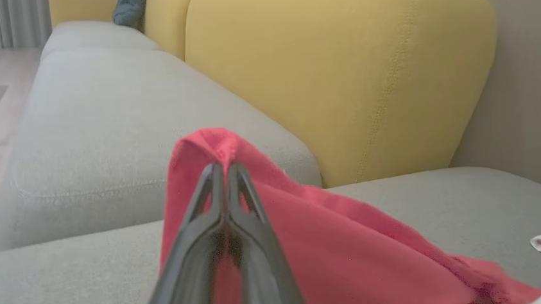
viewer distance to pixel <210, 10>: 44.5 in.
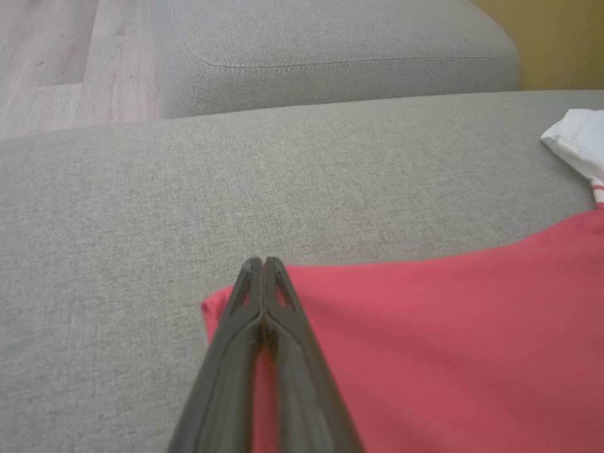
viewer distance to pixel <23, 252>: 5.9 in.
